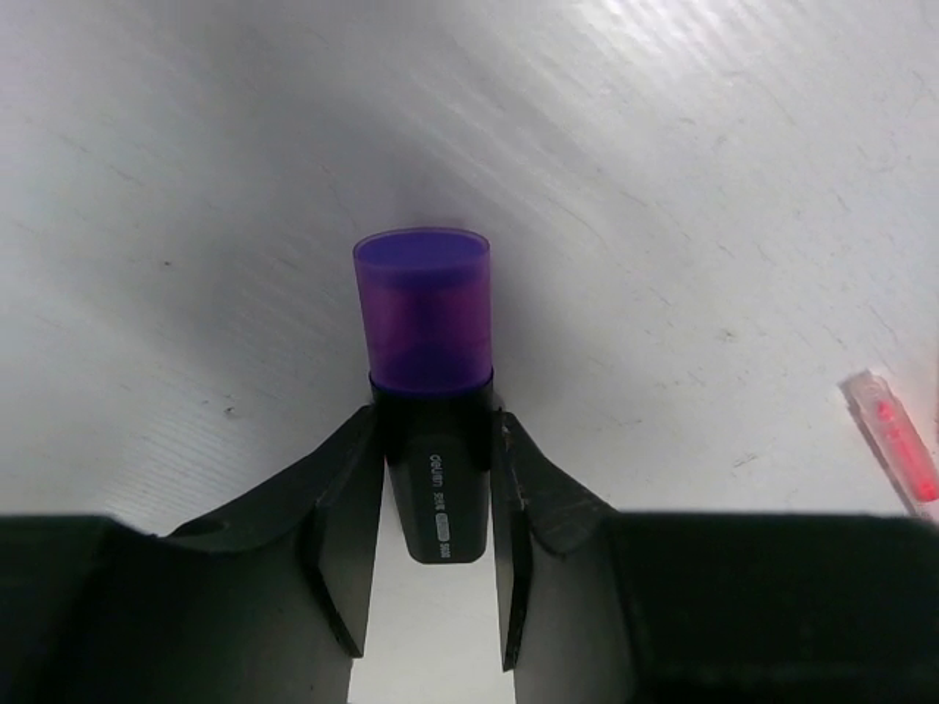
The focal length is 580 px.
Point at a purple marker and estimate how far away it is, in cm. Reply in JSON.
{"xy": [421, 277], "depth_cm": 10.7}
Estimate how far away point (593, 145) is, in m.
0.110
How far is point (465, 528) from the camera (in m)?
0.155
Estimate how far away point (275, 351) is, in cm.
13.6
